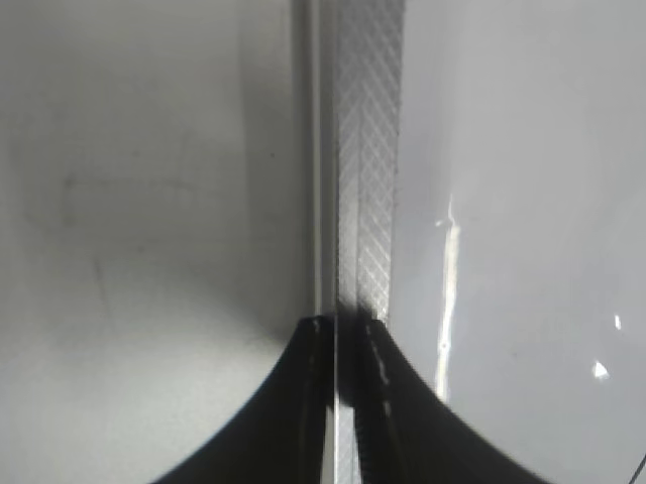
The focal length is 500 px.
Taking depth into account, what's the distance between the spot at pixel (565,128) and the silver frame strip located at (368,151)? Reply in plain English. The straight-line distance between the spot at pixel (565,128) and the silver frame strip located at (368,151) is 6.0 centimeters.
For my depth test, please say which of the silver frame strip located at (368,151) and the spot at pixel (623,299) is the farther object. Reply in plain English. In this photo, of the silver frame strip located at (368,151) and the spot at pixel (623,299), the more distant one is the spot at pixel (623,299).
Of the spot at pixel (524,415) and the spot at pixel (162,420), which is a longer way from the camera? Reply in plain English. In this photo, of the spot at pixel (524,415) and the spot at pixel (162,420), the more distant one is the spot at pixel (524,415).
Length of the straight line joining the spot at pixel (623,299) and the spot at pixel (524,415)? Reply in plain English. The straight-line distance between the spot at pixel (623,299) and the spot at pixel (524,415) is 5.1 centimeters.
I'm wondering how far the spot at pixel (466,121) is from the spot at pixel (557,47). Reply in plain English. The estimated distance from the spot at pixel (466,121) to the spot at pixel (557,47) is 3.0 centimeters.
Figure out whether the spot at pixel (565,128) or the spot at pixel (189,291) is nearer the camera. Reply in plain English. Between the spot at pixel (189,291) and the spot at pixel (565,128), the one closer to the camera is the spot at pixel (189,291).
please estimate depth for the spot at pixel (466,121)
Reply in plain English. The depth of the spot at pixel (466,121) is 12.3 centimeters.
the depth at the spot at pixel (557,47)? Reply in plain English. The spot at pixel (557,47) is at a depth of 12.5 centimeters.
